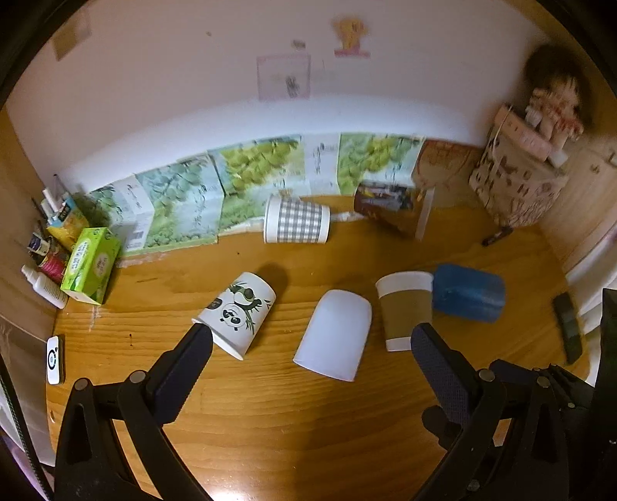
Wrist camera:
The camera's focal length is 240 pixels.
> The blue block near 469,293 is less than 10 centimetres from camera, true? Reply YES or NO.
NO
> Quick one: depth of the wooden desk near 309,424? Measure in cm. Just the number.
22.1
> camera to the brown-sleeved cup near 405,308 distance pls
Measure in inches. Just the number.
9.4
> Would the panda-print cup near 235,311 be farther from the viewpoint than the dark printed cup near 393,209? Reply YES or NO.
NO
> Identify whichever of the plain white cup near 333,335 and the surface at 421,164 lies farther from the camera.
surface at 421,164
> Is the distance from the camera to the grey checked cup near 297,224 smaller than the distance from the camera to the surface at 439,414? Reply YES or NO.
NO
